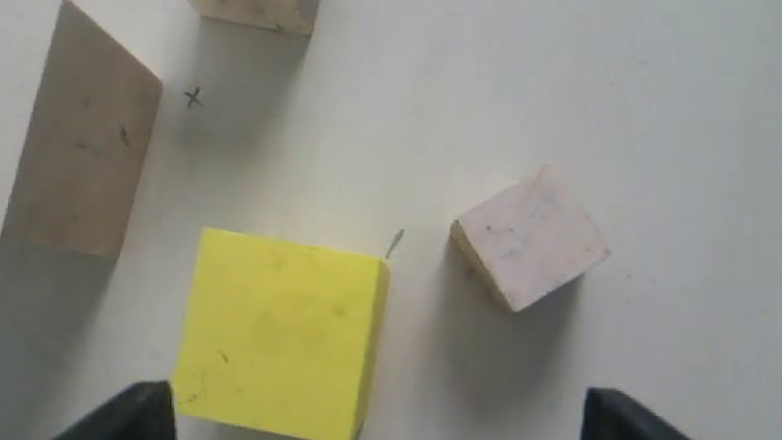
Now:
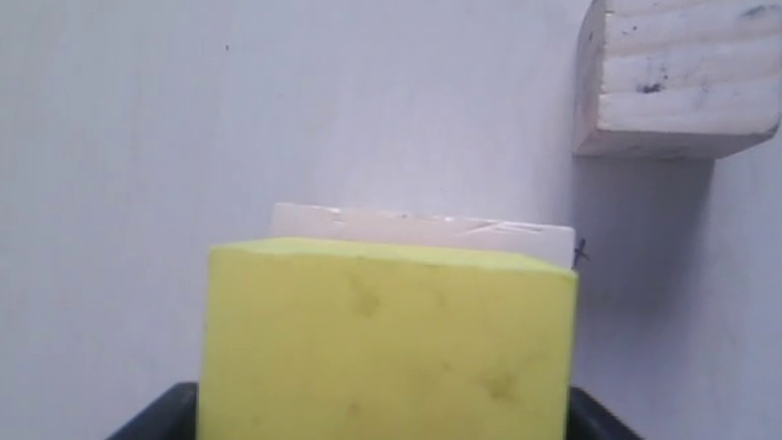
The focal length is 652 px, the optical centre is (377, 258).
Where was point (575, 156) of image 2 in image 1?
[201, 16]
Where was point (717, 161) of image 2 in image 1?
[312, 38]
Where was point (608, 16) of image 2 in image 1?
out of view
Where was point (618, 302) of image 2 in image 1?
[218, 142]
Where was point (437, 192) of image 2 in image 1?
hidden
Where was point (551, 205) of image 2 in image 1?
[178, 55]
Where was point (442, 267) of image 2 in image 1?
moved
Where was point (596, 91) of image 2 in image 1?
out of view
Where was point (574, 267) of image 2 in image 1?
[188, 110]
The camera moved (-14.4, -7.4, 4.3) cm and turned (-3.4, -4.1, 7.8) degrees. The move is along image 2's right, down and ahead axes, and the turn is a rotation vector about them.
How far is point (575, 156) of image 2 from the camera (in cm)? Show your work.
Match in image 1: (201, 16)
Lens distortion: small
With the camera's turn undone = (201, 16) rotated by (3.4, 4.1, -7.8) degrees = (213, -1)
Shift in x = 213 − 575 = -362 px
Pixels from centre = 213 − 377 = -164 px
Depth = (focal length × move right − pixels from centre × move ahead) ÷ shift = (652 × (-14.4) − (-164) × 4.3) ÷ (-362) = (-9388.8 − (-705.2)) ÷ (-362) = -8683.6 ÷ (-362) = 24.0 cm
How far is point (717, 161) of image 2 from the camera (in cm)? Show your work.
Match in image 1: (312, 38)
Lens distortion: small
With the camera's turn undone = (312, 38) rotated by (3.4, 4.1, -7.8) degrees = (326, 4)
Shift in x = 326 − 717 = -391 px
Pixels from centre = 326 − 377 = -51 px
Depth = (focal length × move right − pixels from centre × move ahead) ÷ shift = (652 × (-14.4) − (-51) × 4.3) ÷ (-391) = (-9388.8 − (-219.3)) ÷ (-391) = -9169.5 ÷ (-391) = 23.5 cm
